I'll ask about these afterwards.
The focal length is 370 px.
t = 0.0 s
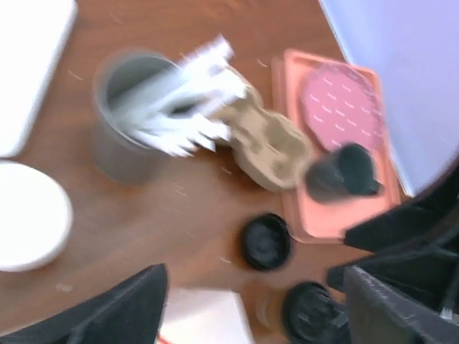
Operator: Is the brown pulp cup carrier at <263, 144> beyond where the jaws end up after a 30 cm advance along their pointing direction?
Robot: yes
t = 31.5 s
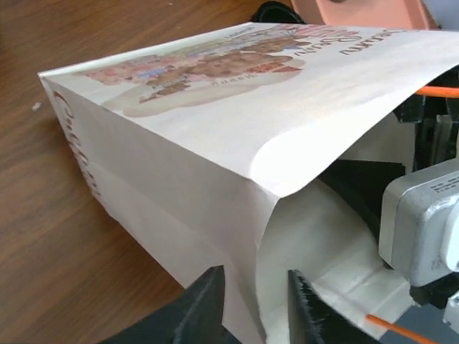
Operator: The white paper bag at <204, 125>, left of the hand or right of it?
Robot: left
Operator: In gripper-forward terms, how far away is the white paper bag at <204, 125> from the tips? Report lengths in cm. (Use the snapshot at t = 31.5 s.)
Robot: about 5.5 cm
